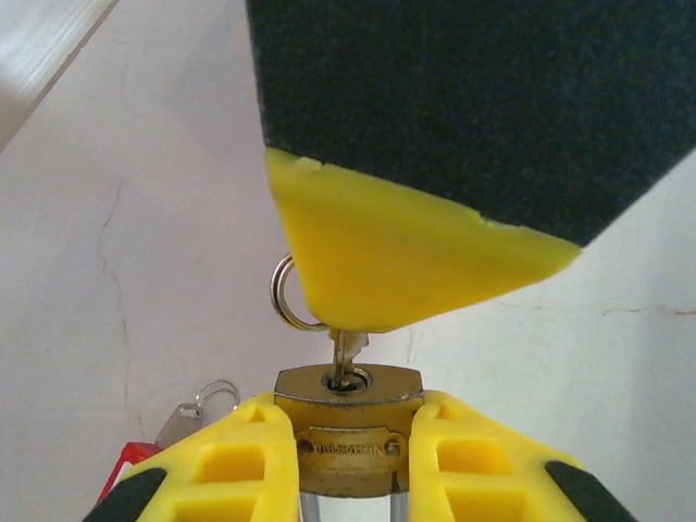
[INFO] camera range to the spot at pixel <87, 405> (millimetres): 244
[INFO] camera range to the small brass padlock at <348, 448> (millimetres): 82
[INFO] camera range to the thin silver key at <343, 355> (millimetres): 89
